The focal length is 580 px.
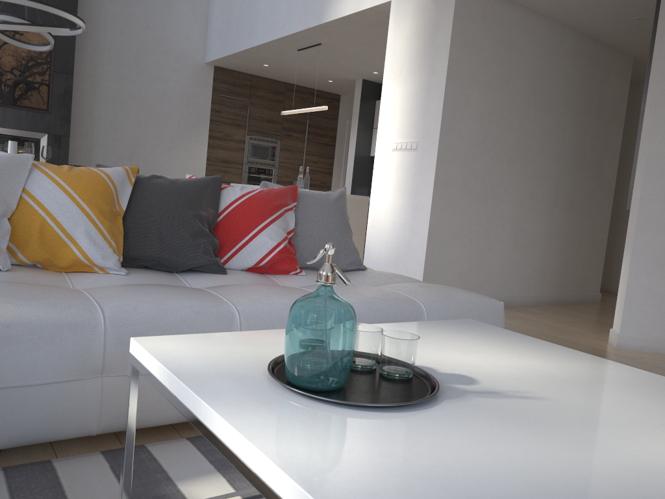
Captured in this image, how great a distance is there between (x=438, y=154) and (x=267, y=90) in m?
5.03

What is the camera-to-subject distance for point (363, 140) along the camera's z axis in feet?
27.1

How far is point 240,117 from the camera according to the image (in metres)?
8.58

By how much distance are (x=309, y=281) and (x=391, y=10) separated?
326cm

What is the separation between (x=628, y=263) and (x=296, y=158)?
6184mm

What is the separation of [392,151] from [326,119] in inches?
192

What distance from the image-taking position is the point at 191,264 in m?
2.29

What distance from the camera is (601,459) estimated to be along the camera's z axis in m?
0.86

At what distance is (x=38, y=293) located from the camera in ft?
5.39

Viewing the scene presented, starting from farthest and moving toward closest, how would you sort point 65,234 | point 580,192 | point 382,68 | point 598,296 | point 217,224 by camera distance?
1. point 382,68
2. point 598,296
3. point 580,192
4. point 217,224
5. point 65,234

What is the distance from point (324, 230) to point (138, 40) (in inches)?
238

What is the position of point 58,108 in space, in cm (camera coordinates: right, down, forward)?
(-327, -169, 688)

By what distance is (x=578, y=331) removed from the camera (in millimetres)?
4274

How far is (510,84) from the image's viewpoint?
4745 mm

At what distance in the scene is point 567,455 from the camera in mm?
858

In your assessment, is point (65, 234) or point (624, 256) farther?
point (624, 256)

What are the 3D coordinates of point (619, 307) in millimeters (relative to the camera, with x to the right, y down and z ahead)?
(1928, 387, 3873)

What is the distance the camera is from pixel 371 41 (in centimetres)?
620

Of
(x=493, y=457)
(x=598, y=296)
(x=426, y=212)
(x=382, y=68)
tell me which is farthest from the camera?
(x=382, y=68)

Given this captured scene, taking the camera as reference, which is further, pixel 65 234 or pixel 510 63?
pixel 510 63

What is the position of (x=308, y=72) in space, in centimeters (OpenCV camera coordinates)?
(-33, -247, 805)

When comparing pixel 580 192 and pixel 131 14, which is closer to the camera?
pixel 580 192

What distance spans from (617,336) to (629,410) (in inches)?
119
